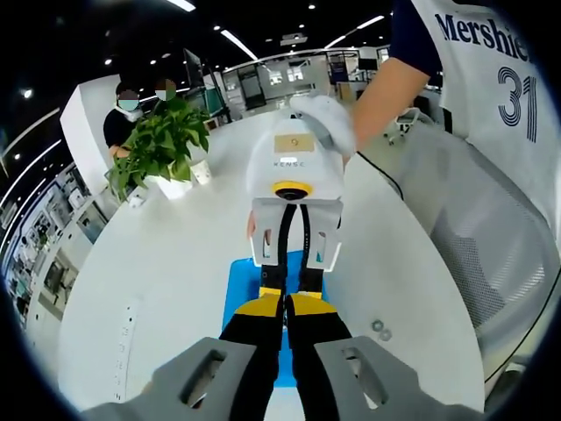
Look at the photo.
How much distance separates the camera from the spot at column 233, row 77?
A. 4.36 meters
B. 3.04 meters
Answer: A
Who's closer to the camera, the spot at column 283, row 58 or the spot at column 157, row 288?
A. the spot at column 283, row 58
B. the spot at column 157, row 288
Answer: B
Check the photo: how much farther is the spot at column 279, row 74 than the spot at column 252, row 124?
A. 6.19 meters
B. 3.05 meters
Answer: B
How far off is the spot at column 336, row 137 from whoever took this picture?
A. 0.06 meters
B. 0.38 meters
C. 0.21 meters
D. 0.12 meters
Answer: D
